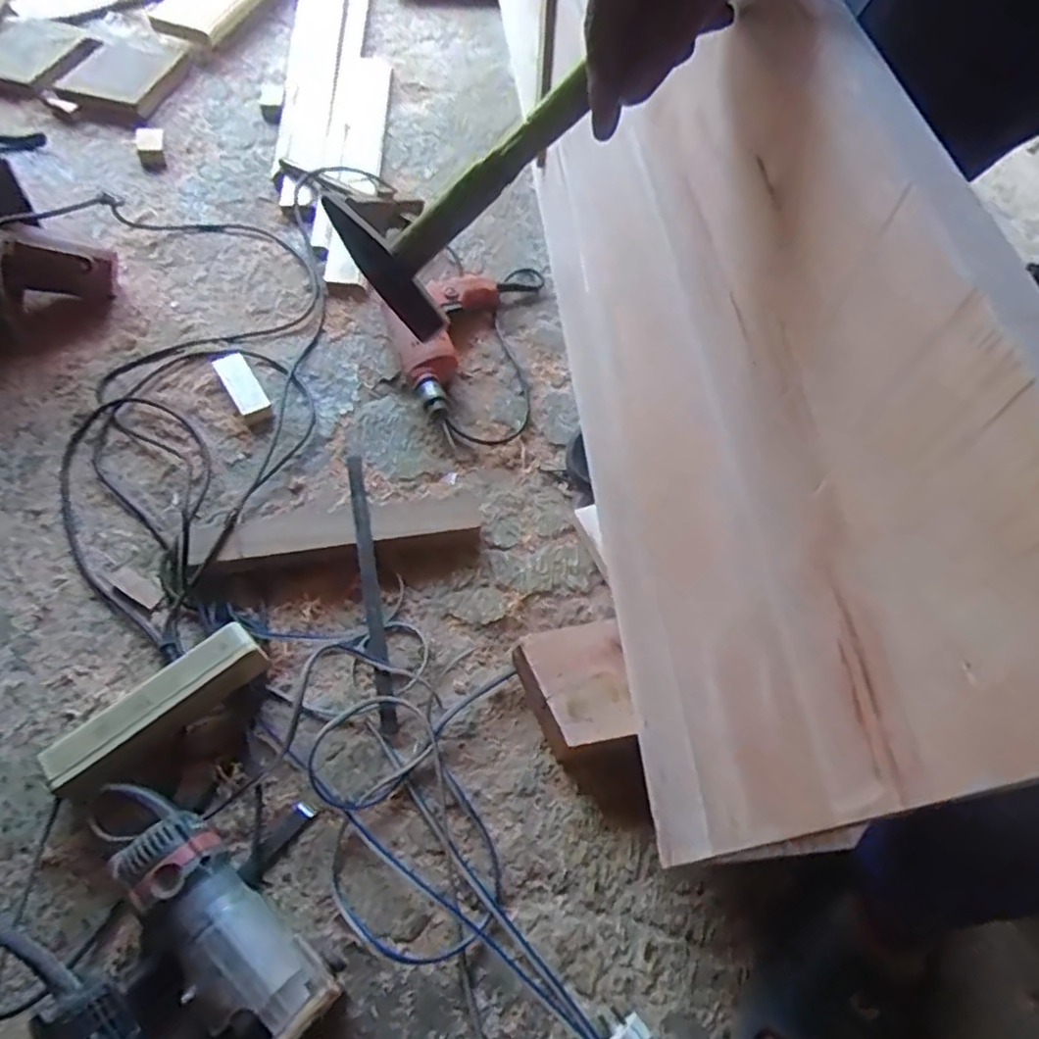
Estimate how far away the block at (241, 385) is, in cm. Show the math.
Opposite edges: (230, 354), (265, 415)
Real span ≈ 9.2 cm
Span in pixels = √((265 - 230)² + (415 - 354)²) = 70 px
Focal length ≈ 690 px
Distance from the camera = focal length · real span / span in pixels = 690 · 9.2 / 70 = 90.7 cm
